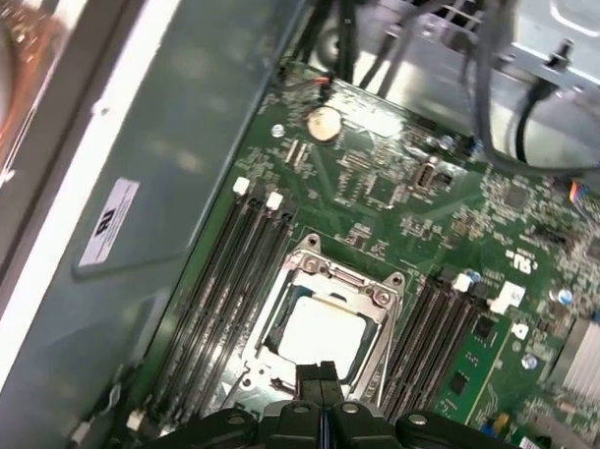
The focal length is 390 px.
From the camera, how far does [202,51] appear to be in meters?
0.135

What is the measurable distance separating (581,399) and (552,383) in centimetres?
1.9

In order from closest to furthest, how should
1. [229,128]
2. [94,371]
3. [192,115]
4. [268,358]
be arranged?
[192,115], [94,371], [229,128], [268,358]

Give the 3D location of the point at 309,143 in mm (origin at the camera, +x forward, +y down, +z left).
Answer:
(236, -48, -6)

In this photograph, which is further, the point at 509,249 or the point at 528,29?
the point at 509,249

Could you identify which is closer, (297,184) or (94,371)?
(94,371)

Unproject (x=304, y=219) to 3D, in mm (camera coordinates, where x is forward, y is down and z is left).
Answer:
(235, -3, -3)

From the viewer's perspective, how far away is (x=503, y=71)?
249 millimetres

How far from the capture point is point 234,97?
0.192 m

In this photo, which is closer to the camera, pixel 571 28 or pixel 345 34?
pixel 571 28

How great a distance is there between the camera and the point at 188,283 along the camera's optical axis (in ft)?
0.772

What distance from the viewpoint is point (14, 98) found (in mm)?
254

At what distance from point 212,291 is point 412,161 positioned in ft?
0.466

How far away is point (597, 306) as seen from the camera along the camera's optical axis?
233 millimetres

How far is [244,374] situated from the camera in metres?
0.232

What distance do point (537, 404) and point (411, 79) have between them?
0.214m

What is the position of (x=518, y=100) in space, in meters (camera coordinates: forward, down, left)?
(0.248, -0.079, -0.139)

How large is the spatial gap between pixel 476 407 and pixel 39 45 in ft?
1.177

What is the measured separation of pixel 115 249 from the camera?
137 millimetres

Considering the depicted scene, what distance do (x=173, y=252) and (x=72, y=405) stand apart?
0.082m

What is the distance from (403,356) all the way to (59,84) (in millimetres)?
215

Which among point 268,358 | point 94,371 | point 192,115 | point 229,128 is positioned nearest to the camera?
point 192,115

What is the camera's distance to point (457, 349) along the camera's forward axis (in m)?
0.226
